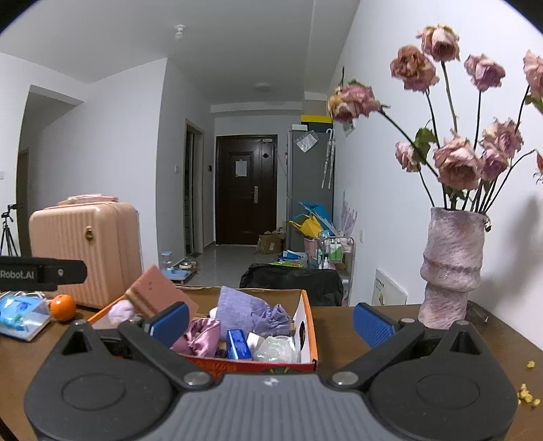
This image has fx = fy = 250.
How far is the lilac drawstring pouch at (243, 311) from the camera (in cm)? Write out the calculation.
Physical span ~ 11.4 cm
Endpoints: (216, 314), (284, 309)
Span in the image = sqrt((284 - 216)**2 + (314 - 309)**2) = 68 px
Distance = focal length * physical span / span in the image = 250 * 11.4 / 68 = 41.9 cm
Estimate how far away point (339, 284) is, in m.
1.11
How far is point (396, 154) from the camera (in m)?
0.45
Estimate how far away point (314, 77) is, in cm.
272.0
